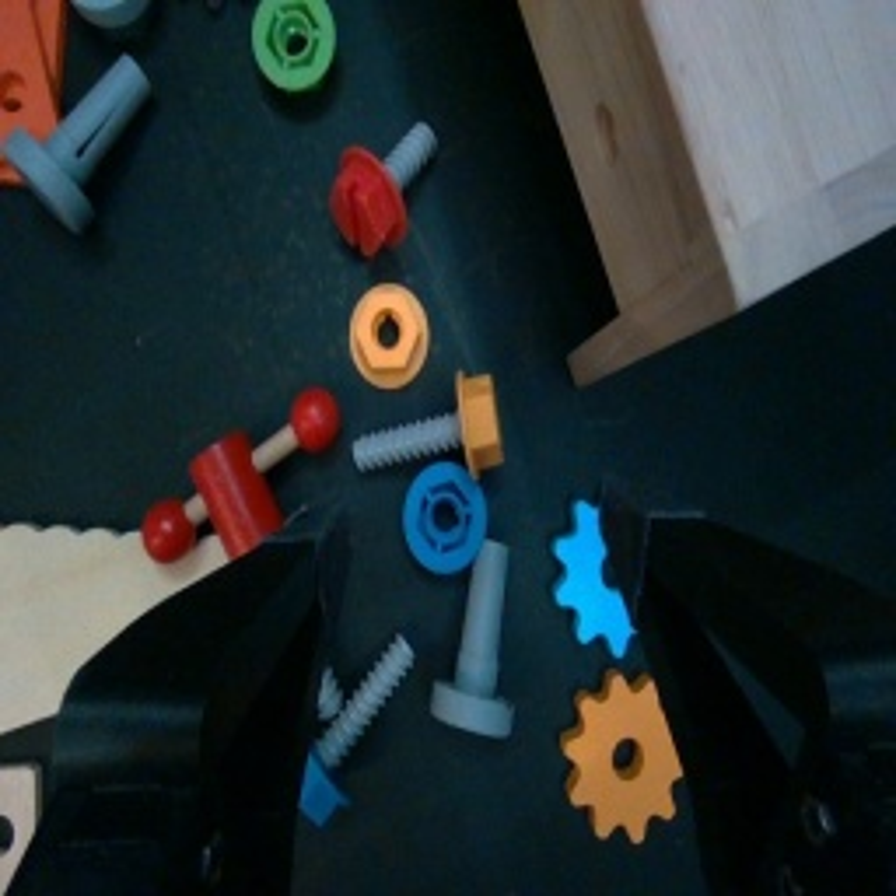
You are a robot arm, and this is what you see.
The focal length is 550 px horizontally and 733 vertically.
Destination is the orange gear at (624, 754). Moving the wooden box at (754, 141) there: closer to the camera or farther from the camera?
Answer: Farther
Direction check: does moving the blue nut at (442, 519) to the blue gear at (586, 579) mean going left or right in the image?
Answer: Right
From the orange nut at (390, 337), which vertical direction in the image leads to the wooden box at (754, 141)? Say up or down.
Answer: Up
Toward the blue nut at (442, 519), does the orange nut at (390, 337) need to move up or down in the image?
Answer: Down
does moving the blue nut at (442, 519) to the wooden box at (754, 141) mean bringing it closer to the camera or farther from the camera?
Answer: Closer
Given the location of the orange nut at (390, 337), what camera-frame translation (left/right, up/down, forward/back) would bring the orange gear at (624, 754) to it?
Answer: Left: 103mm, up: 137mm and forward: 2mm
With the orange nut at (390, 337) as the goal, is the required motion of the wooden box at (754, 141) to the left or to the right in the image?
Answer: Left
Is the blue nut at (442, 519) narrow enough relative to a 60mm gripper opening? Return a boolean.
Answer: True
